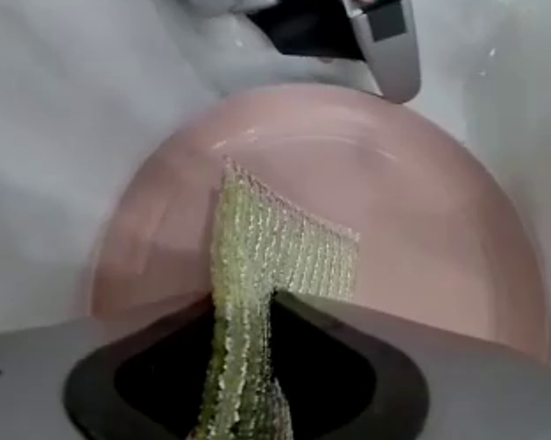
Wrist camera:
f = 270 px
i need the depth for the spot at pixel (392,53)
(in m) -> approximately 0.117 metres
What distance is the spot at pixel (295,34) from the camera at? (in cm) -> approximately 14.7 centimetres
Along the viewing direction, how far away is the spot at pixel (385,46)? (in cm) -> approximately 11.3 centimetres
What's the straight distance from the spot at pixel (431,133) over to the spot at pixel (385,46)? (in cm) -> approximately 8.3 centimetres
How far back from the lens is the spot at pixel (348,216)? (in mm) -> approximately 170 millimetres
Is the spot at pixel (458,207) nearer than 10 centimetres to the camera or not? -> no
